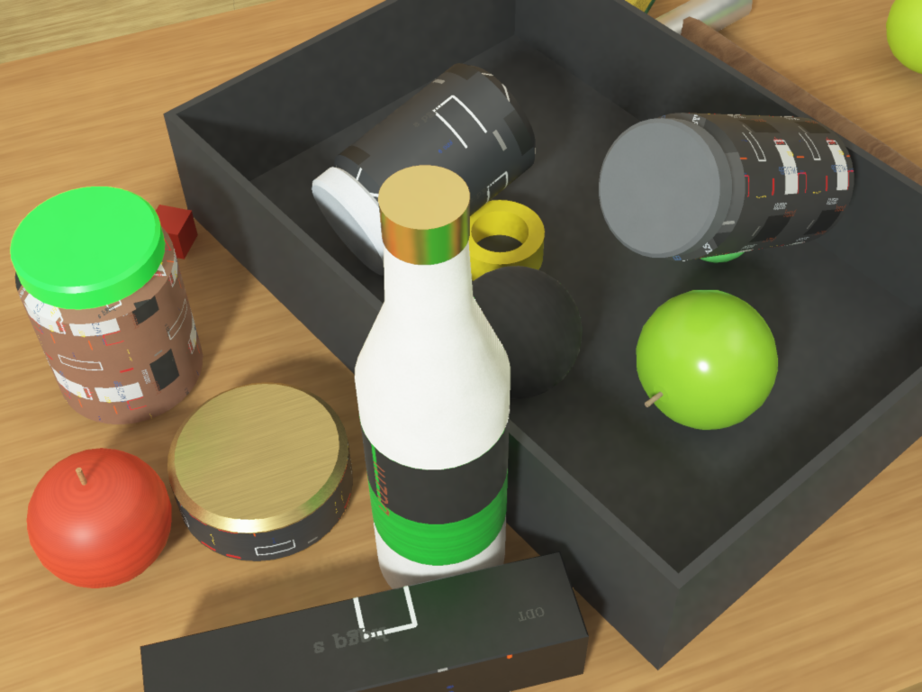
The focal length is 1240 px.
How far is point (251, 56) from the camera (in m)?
0.82
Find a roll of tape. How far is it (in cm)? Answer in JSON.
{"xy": [507, 224], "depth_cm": 70.3}
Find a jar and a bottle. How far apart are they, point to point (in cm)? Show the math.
Jar: pixel (107, 304), depth ≈ 56.3 cm
Bottle: pixel (433, 391), depth ≈ 44.8 cm
Gap across the image ≈ 15.5 cm
Depth gap = 56.3 − 44.8 = 11.5 cm
Distance = √(gap across the image² + depth gap²) = √(15.5² + 11.5²) = 19.3 cm
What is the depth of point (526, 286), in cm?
59.7
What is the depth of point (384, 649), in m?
0.51
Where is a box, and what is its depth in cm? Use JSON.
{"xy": [395, 640], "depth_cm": 51.4}
